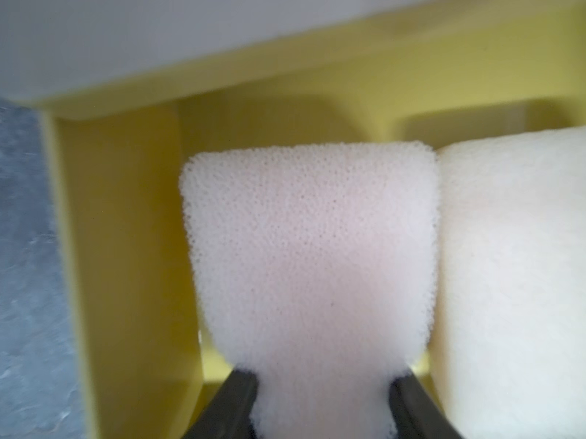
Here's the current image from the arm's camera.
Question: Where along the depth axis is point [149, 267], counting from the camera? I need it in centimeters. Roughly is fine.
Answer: It's about 9 centimeters away.

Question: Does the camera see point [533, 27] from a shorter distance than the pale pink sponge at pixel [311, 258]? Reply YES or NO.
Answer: NO

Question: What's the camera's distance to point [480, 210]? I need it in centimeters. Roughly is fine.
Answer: 8 centimeters from the camera.

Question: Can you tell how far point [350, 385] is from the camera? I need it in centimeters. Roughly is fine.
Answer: Somewhere near 7 centimeters.

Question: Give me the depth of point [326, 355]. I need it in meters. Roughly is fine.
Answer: It's about 0.06 meters away.

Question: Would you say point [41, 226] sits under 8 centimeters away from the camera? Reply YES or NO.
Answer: NO

